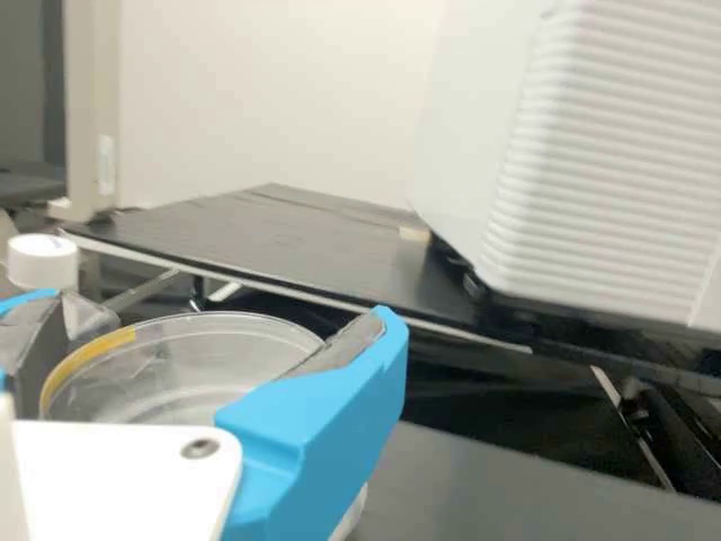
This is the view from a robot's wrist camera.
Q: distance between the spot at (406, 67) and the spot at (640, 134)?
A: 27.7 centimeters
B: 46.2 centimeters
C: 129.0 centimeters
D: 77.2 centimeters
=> D
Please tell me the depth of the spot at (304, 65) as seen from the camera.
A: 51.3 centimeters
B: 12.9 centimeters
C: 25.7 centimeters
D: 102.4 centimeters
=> D
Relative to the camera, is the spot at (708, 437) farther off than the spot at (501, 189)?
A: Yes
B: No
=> A
